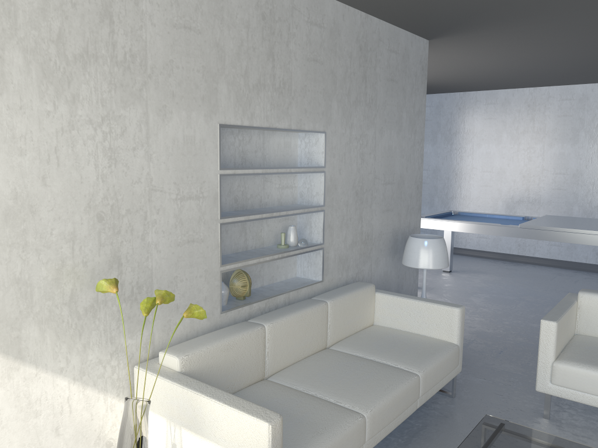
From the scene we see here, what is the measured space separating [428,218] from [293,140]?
9.61 ft

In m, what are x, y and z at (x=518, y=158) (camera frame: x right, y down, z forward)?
(3.15, -0.94, 7.44)

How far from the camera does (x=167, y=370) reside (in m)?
2.24

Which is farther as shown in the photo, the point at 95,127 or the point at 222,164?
the point at 222,164

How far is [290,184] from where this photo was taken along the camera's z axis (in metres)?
3.43

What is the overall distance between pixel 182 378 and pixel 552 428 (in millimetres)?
2142

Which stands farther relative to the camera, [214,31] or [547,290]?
[547,290]

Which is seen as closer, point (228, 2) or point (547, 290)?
point (228, 2)

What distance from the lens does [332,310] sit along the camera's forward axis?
315 centimetres

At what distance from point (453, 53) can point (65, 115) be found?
3965 millimetres

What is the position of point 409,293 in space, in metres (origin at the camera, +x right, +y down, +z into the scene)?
(0.96, 0.61, 4.53)

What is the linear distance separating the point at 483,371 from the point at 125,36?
124 inches

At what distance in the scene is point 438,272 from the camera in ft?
22.5

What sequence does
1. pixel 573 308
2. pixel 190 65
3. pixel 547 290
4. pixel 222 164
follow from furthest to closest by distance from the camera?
pixel 547 290 → pixel 573 308 → pixel 222 164 → pixel 190 65

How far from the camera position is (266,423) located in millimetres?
1814

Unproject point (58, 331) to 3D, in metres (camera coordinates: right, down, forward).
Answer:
(-0.94, 0.42, 2.03)

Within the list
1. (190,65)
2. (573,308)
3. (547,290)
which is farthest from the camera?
(547,290)

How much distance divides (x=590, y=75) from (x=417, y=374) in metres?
5.06

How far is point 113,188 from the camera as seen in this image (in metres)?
2.16

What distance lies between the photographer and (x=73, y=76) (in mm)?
1985

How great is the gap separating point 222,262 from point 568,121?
605 centimetres

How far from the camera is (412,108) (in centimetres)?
427

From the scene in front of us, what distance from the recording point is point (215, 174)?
261 centimetres
